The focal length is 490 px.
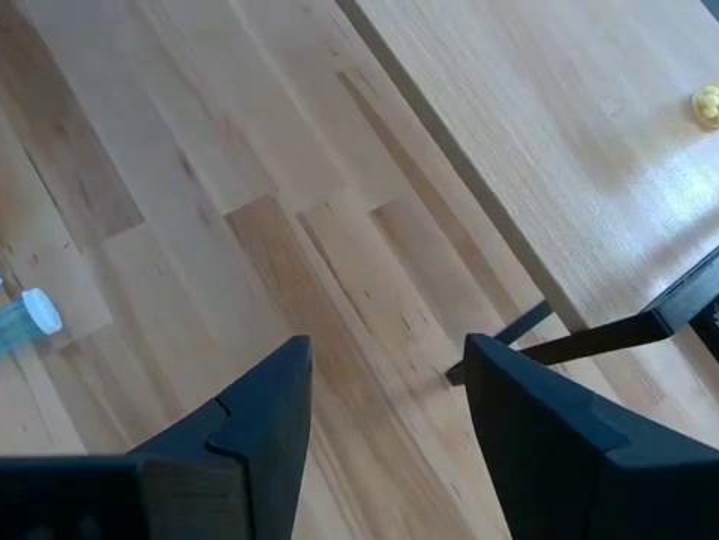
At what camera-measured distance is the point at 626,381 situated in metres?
0.36

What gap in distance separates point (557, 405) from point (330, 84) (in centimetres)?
35.4

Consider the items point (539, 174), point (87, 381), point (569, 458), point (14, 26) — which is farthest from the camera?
point (14, 26)

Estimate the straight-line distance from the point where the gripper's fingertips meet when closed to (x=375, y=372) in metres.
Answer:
0.21

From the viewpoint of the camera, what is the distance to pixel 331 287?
32.9 cm

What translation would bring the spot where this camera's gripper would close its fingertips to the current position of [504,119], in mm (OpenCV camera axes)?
(56, -86, 107)

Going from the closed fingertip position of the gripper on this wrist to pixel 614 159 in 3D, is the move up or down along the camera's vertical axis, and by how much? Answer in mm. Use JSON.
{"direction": "up", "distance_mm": 69}

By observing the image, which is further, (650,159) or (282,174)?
(282,174)

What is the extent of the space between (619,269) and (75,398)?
0.943ft

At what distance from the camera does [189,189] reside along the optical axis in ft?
1.07

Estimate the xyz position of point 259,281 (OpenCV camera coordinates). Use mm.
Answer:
(-66, 7, 318)

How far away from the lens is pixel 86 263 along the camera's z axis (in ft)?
0.96

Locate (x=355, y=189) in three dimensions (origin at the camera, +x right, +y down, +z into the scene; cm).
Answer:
(-0.3, -5.9, 35.7)

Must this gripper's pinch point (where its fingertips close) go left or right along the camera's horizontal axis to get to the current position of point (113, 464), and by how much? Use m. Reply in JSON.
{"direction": "left", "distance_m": 0.026}

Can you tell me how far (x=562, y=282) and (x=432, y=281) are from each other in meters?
0.16

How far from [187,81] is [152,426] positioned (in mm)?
239

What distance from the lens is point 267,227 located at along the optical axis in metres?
0.33

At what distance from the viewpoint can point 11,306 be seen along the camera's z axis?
0.27 m

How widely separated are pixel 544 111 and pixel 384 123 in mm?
177

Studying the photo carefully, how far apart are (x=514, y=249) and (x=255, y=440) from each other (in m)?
0.17

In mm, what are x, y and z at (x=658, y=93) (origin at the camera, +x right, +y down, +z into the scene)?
(150, -89, 245)

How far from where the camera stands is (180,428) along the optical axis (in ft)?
0.21

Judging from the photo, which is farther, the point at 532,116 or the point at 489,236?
the point at 489,236

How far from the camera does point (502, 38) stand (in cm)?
23.1

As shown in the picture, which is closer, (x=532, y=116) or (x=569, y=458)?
(x=569, y=458)

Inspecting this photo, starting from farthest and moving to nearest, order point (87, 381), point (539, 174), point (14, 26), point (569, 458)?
point (14, 26) → point (87, 381) → point (539, 174) → point (569, 458)

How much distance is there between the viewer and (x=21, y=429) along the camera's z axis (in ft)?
0.85
